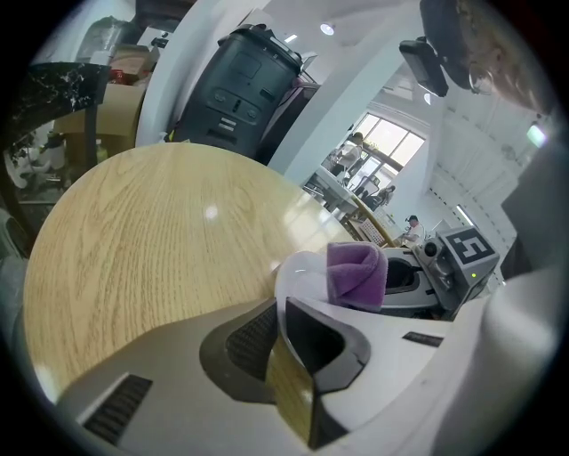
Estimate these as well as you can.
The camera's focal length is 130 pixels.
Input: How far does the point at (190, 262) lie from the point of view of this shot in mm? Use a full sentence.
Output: Relative to the camera, the point at (190, 262) sits at a depth of 91 millimetres.
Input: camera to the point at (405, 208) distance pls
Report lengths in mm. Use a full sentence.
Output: Looking through the camera, the point at (405, 208) is about 3315 millimetres away.
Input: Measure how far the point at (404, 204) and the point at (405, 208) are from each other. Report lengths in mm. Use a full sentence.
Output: Going straight from the point at (404, 204) to the point at (405, 208) covers 144 millimetres.
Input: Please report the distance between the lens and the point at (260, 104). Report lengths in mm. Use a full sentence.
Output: Seen from the camera, the point at (260, 104) lies at a depth of 657 millimetres.
